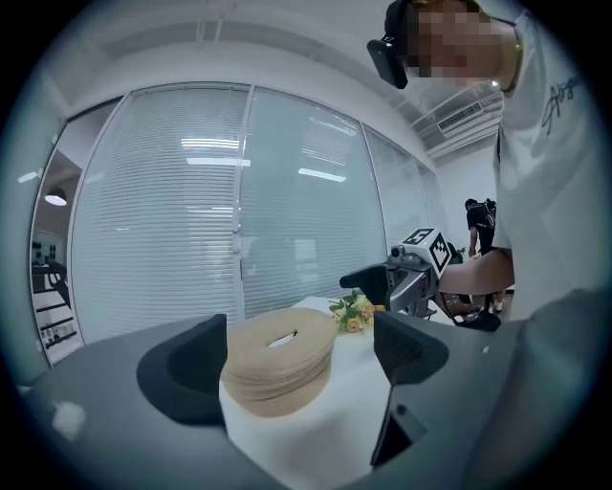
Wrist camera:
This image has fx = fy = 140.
Operator: Estimate how far the spot at (366, 221) lies from the spot at (242, 275) in the physical scene. A rough figure will do.
Robot: roughly 896 millimeters
Operator: What depth would a depth sensor at the camera report for the spot at (336, 282)? A rough figure will do.
Robot: roughly 856 millimeters
Operator: Measured from the camera, is the spot at (423, 157) farther than the spot at (299, 259)? Write 1 for yes and 0 for no.
Robot: 1
